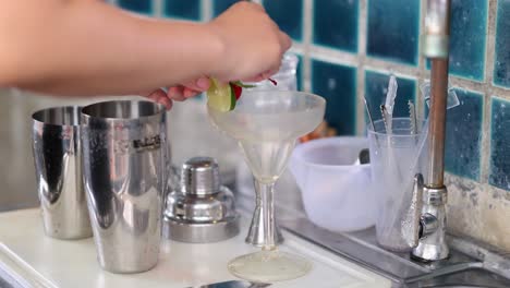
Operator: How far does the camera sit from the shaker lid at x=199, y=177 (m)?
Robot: 1.712 meters
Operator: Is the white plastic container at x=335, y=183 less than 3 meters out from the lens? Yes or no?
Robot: yes
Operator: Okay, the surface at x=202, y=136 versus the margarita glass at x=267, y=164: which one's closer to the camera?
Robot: the margarita glass at x=267, y=164
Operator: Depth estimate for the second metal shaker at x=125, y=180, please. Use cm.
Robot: 158.1 centimeters
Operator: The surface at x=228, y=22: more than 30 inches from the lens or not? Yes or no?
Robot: yes
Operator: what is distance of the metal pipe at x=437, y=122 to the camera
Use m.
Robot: 1.584 meters
